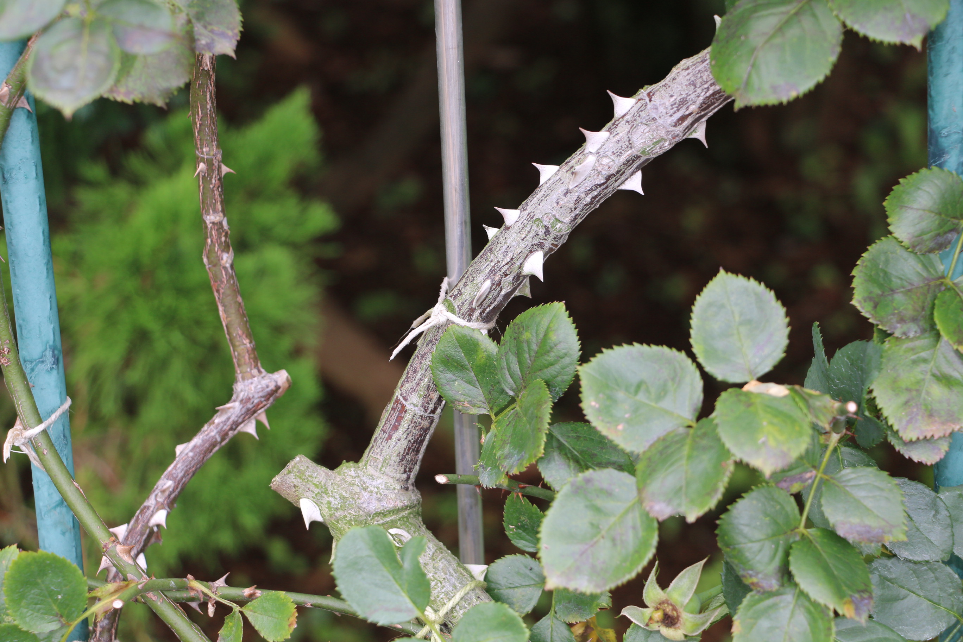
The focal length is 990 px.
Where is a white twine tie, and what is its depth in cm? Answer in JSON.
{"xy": [438, 320], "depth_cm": 42.1}
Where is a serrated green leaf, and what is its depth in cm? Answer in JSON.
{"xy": [640, 393], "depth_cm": 35.0}
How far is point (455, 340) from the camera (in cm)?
39.9
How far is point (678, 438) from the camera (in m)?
0.342
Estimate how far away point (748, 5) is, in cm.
34.7
